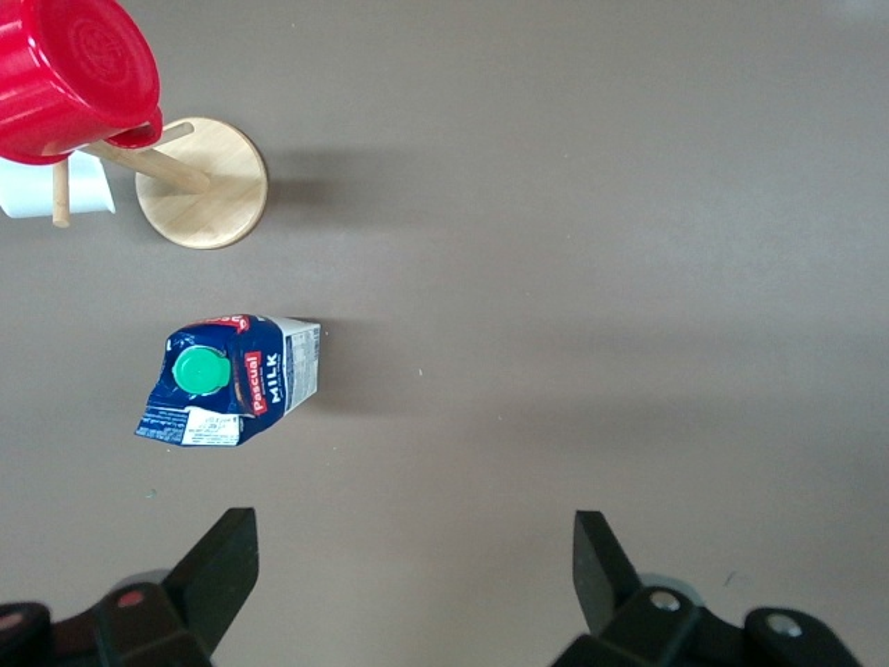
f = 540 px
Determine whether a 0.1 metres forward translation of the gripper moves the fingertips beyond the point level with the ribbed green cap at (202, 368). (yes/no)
no
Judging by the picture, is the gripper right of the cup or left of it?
right
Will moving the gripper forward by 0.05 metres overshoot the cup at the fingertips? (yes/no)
no
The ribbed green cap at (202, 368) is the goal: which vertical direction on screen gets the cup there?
down
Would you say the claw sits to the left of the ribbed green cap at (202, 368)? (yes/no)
no
